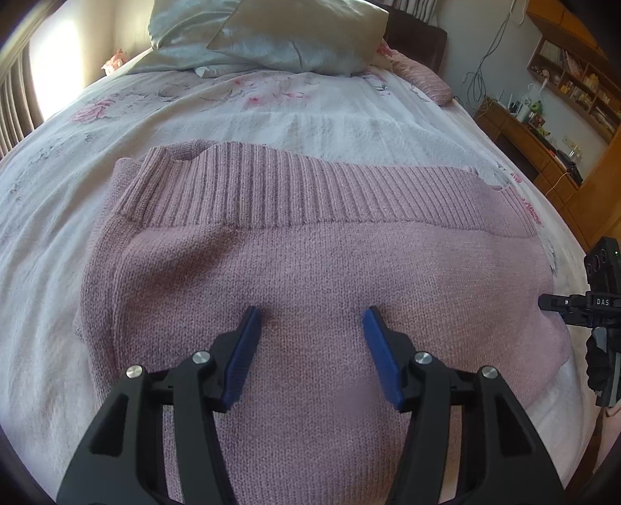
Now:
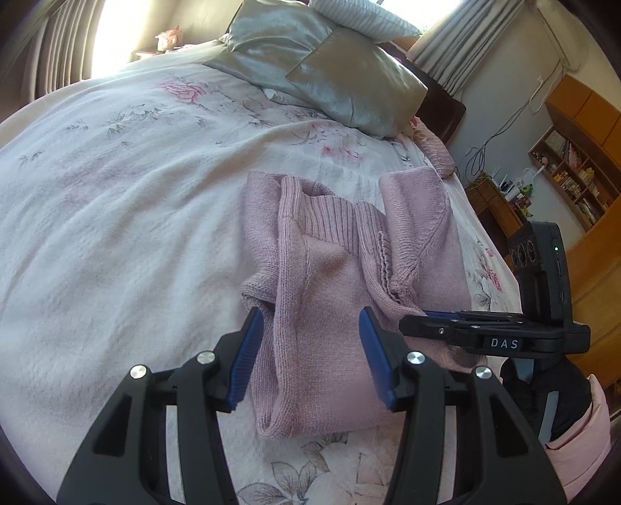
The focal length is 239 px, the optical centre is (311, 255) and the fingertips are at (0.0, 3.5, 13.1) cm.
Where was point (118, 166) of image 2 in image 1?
[10, 225]
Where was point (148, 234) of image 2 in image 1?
[21, 286]
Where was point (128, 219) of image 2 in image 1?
[10, 276]
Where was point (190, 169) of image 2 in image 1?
[60, 196]
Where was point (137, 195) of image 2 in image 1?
[14, 250]
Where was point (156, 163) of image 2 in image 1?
[36, 205]
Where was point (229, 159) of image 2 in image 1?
[100, 163]
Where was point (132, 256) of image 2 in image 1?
[13, 312]
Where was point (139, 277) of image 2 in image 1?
[16, 332]
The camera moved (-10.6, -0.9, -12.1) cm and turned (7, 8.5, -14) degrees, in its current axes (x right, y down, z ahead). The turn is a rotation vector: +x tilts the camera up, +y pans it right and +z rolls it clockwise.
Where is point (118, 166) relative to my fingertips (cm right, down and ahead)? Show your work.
Match in image 1: (10, 225)
Lens distortion: too large to triangulate
Depth by eye ≈ 16.1 cm
Right of the camera ≈ -18.6 cm
Down from the camera ≈ -8.5 cm
From the fingertips = (right, down, depth) - fingertips = (-18.6, -8.5, 16.1) - (0.0, 3.5, 13.1) = (-18.6, -12.0, 3.0) cm
Between the fingers? no
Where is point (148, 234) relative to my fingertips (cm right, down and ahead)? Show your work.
Match in image 1: (21, 286)
Lens distortion: too large to triangulate
Depth by eye ≈ 15.6 cm
Right of the camera ≈ -12.9 cm
Down from the camera ≈ -1.6 cm
From the fingertips = (right, down, depth) - fingertips = (-12.9, -1.6, 15.6) - (0.0, 3.5, 13.1) = (-12.9, -5.1, 2.5) cm
Between the fingers? no
